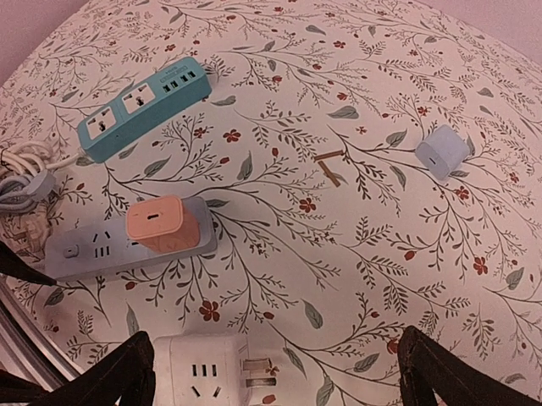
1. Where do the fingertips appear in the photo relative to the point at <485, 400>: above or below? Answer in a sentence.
In the photo, the fingertips are above the point at <485, 400>.
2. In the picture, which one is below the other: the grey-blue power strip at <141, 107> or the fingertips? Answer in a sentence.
In the picture, the fingertips are below the grey-blue power strip at <141, 107>.
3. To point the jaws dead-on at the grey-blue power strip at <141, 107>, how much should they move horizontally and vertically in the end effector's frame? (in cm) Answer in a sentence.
The in-plane displacement from the gripper axis to the grey-blue power strip at <141, 107> amounts to 13.7 cm left and 6.2 cm up.
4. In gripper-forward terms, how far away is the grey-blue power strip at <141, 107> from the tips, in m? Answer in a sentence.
Depth-wise, along the approach, the grey-blue power strip at <141, 107> lies in front of the fingers by 0.225 m.
